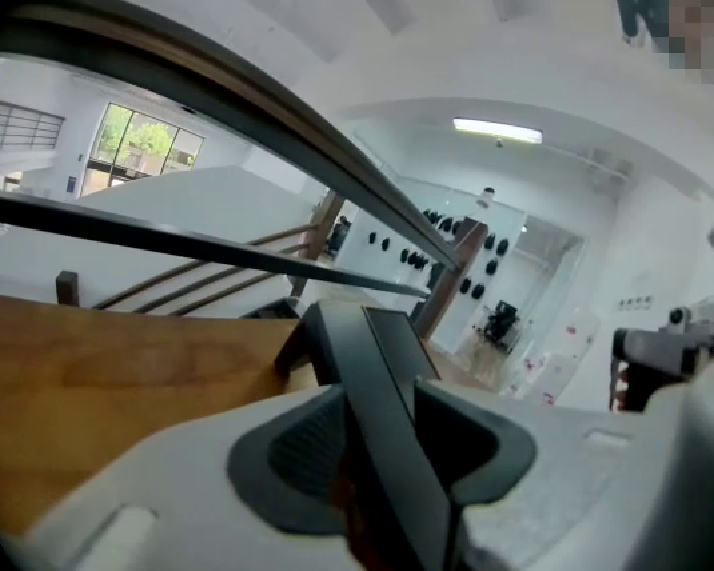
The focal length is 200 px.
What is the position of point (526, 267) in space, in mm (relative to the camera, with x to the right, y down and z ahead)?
(3497, -381, 3369)

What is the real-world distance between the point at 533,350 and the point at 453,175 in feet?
10.28

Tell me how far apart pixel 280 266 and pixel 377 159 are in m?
3.80

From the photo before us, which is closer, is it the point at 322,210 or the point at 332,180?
the point at 332,180

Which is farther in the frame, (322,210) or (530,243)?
(530,243)

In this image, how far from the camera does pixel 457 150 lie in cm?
293.7

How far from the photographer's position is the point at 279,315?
6.416 ft

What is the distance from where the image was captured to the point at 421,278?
10.876 ft

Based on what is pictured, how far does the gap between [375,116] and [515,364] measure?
13.563 ft

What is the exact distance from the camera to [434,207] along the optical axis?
326.0cm

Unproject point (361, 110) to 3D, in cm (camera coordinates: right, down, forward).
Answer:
(1.4, -199.6, 186.4)

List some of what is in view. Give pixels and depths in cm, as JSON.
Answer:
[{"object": "long black plastic telephone handset", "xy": [387, 448], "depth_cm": 9.5}]

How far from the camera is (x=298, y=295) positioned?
2136 millimetres

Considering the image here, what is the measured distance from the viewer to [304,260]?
39.9cm

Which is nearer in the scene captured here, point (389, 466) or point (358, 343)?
point (389, 466)

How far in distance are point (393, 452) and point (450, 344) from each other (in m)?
3.23

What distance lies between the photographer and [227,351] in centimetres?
18.1

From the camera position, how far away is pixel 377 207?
16.69 inches
